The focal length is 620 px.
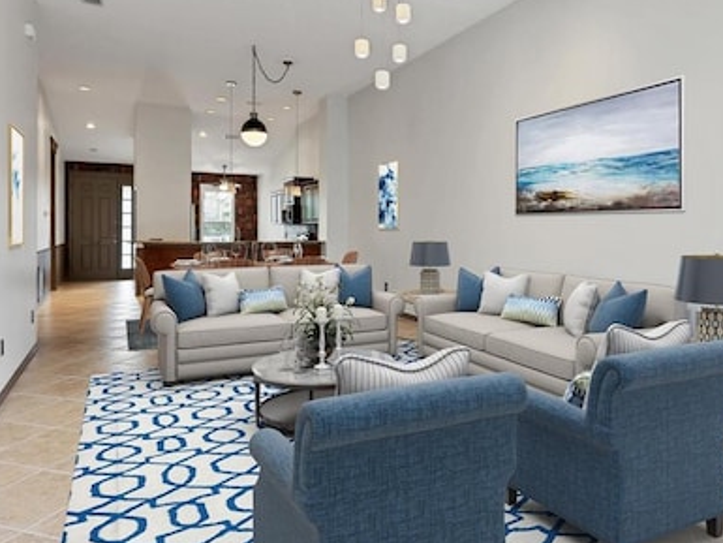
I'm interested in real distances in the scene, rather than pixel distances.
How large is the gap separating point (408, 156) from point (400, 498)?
6322mm

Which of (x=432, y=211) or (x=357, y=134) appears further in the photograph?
(x=357, y=134)

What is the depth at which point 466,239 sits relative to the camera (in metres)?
6.61

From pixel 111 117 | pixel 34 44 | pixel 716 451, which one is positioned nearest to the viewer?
pixel 716 451

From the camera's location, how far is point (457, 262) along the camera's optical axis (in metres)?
6.80

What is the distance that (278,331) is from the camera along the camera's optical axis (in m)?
5.35

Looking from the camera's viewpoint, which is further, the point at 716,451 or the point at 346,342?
the point at 346,342

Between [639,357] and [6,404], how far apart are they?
433cm

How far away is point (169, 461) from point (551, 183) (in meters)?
3.69

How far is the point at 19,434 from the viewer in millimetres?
4043

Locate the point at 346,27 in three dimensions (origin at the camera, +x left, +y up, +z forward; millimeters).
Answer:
(143, 2513, 6278)

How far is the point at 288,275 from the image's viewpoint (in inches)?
242

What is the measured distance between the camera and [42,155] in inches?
350

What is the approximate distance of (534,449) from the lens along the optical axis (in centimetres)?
260

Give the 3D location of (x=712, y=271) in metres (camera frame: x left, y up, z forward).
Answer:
(-1.85, 0.00, 3.12)

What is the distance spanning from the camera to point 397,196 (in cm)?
806

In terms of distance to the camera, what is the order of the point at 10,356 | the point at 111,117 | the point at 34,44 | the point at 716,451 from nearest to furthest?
the point at 716,451
the point at 10,356
the point at 34,44
the point at 111,117

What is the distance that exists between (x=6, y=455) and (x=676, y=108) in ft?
15.5

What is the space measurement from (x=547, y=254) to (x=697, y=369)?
10.9 ft

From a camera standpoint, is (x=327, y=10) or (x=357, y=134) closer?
(x=327, y=10)

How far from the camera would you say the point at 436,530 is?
186 centimetres

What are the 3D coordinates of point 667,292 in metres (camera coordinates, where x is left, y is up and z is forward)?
(-2.04, -0.14, 3.97)

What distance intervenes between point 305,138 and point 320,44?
516 cm
